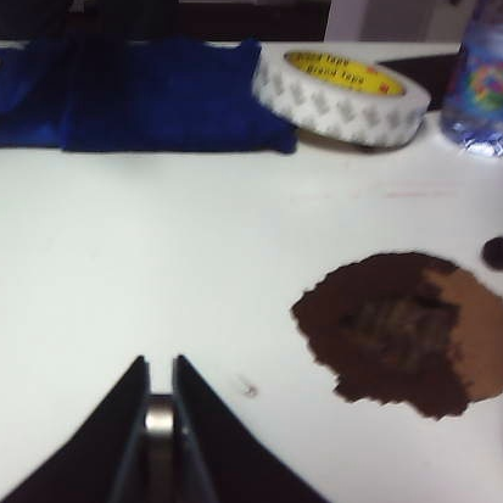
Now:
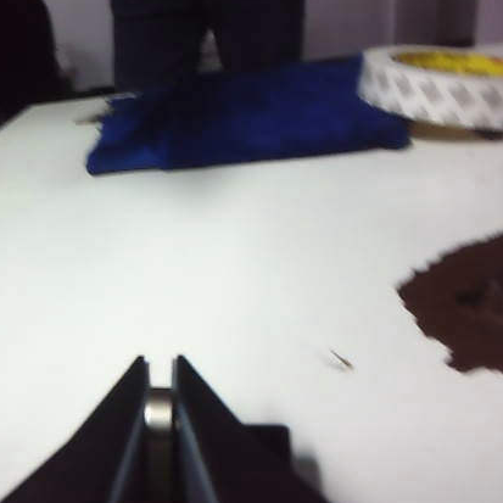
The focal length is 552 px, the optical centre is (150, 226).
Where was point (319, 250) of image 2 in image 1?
[223, 262]
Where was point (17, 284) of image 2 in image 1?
out of view
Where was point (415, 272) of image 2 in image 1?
[304, 290]
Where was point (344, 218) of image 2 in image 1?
[243, 228]
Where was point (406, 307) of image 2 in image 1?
[299, 328]
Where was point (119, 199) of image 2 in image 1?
[17, 181]
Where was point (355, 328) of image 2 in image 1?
[258, 350]
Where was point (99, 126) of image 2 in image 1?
out of view
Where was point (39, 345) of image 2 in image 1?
out of view
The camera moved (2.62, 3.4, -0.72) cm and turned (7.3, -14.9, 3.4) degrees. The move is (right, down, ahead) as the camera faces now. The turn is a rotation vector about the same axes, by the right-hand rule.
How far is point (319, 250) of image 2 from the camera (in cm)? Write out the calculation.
In image 1: (223, 262)
Lens distortion: small
With the camera's turn undone = (223, 262) rotated by (-7.3, 14.9, -3.4) degrees = (385, 330)
Shift in y = 330 - 250 = 80 px
Pixels from centre = 330 - 226 = 104 px
Depth = (focal length * move down - pixels from centre * move ahead) / shift = (552 * 3.4 - 104 * (-0.72)) / 80 = (1876.8 - (-74.88)) / 80 = 1951.68 / 80 = 24.4 cm
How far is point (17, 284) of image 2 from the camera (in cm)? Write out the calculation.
In image 1: out of view, so can't triangulate
Estimated depth ≈ 26.2 cm
